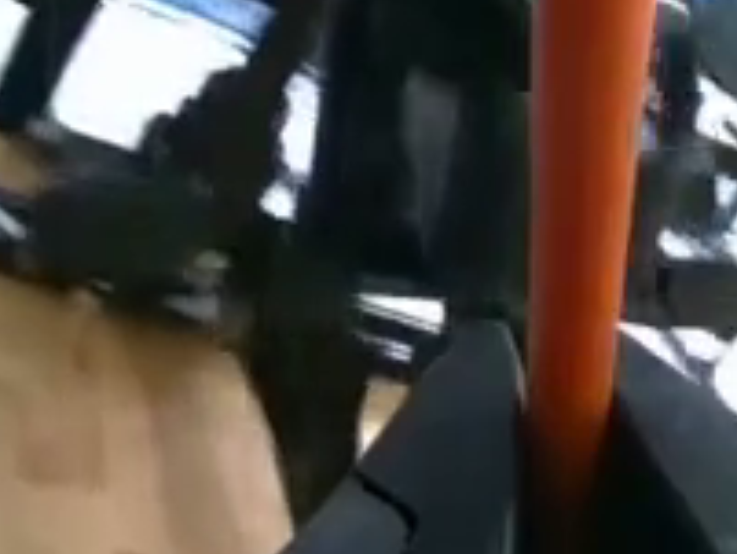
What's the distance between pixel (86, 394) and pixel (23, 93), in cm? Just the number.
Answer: 54.9
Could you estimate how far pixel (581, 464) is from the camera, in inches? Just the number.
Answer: 3.5
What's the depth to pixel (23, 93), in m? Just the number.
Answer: 1.167
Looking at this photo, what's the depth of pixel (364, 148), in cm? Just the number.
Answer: 27.1
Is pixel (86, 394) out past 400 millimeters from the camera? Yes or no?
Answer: yes
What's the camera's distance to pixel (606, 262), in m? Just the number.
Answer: 0.079
